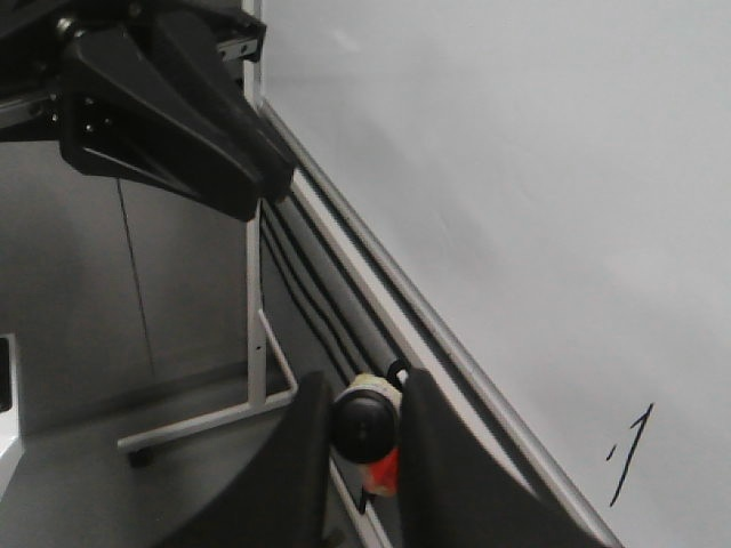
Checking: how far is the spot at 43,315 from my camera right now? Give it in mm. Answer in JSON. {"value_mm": 980}
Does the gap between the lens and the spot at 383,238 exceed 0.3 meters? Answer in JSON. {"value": true}
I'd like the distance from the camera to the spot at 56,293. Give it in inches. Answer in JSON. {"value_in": 38}
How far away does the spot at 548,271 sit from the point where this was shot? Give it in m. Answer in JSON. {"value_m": 0.33}
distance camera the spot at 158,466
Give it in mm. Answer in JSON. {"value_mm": 1170}
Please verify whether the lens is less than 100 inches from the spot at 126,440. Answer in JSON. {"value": true}
